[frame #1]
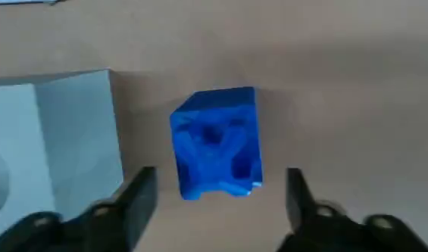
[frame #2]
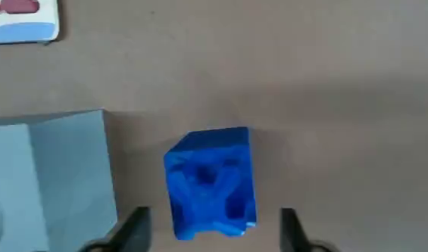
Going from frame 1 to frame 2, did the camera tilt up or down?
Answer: up
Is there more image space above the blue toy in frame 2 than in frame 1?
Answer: yes
